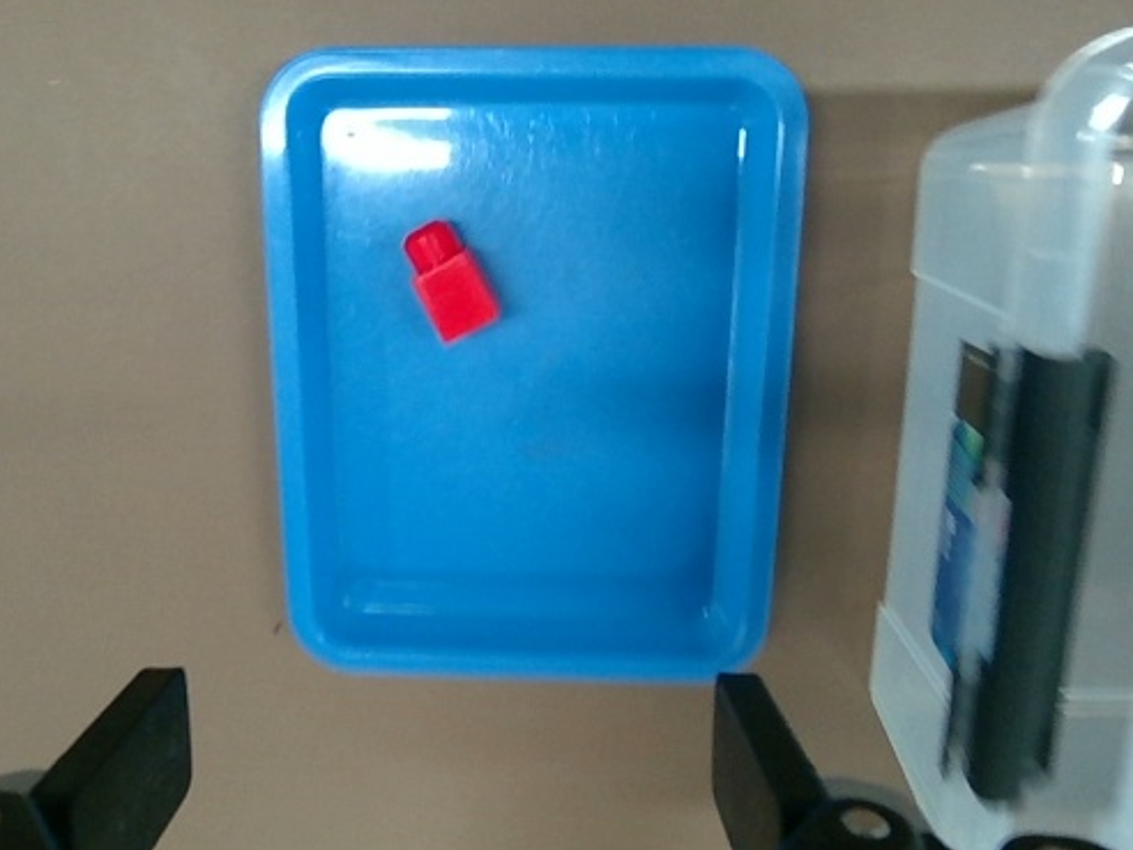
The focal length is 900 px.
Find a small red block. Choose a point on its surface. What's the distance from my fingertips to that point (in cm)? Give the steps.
Where the fingertips would meet: at (451, 725), depth: about 16.4 cm
Small red block: at (450, 282), depth: about 44.8 cm
Ahead = object depth - fingertip depth = 44.8 - 16.4 = 28.4 cm
Right of the fingertips: about -1.8 cm
Down from the fingertips: about -11.5 cm
Total distance = sqrt(ahead^2 + right^2 + down^2) = sqrt(28.4^2 + (-1.8)^2 + (-11.5)^2) = 30.7 cm
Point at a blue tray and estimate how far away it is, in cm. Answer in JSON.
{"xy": [298, 404], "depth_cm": 47.0}
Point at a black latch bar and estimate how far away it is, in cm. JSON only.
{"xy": [1028, 563], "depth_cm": 31.9}
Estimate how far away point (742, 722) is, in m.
0.131
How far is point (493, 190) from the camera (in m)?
0.462
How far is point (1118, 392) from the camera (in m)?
0.475
